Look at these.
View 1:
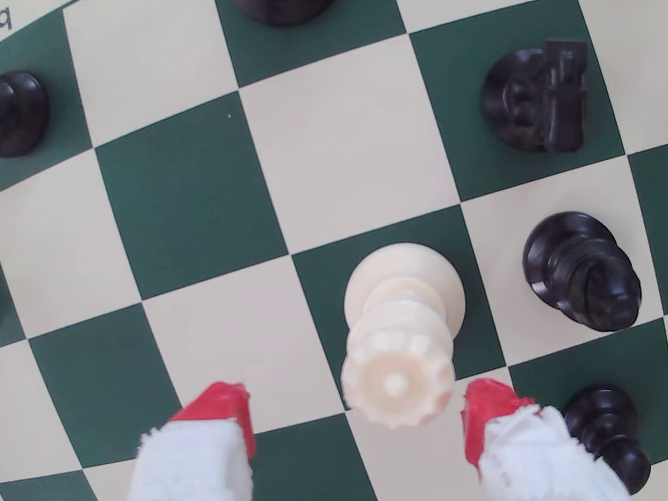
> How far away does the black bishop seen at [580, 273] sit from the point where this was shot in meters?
0.122 metres
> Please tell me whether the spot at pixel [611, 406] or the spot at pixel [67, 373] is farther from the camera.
the spot at pixel [67, 373]
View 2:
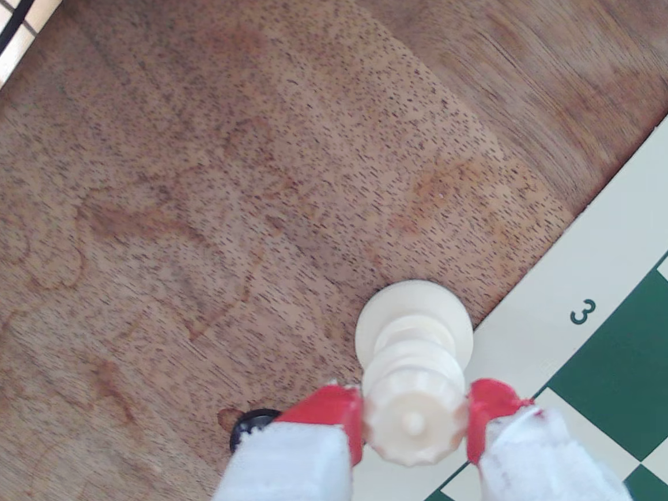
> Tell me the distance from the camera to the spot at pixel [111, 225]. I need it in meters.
0.158 metres
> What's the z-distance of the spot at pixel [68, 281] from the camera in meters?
0.163 metres
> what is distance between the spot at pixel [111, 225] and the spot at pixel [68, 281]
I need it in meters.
0.020 metres
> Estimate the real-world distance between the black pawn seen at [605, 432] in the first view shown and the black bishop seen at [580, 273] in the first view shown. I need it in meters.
0.041 metres
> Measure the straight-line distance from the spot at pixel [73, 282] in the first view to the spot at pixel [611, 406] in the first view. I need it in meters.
0.128 metres
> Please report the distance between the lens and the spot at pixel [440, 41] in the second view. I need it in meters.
0.140 metres
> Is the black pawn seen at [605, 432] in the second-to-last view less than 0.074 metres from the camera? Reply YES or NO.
NO
